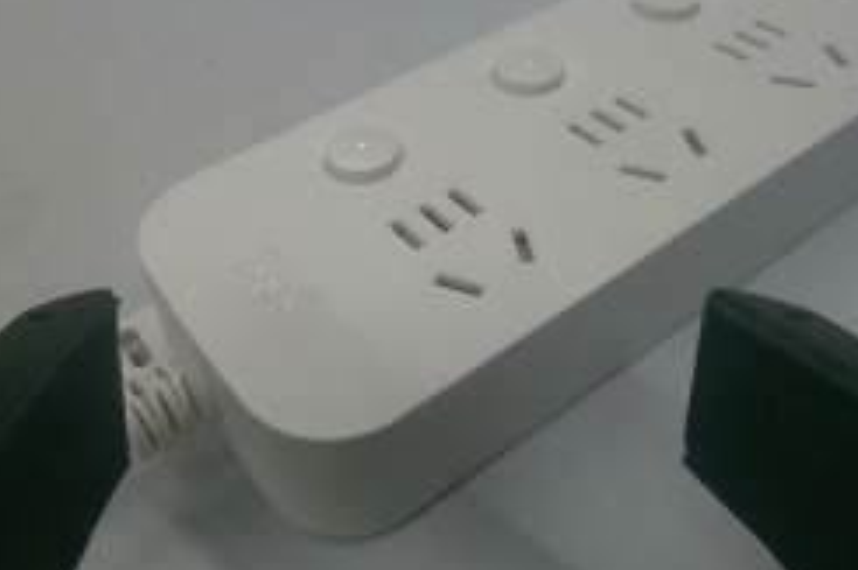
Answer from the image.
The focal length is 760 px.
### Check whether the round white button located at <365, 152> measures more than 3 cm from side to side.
nope

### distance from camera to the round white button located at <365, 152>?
14.1 cm

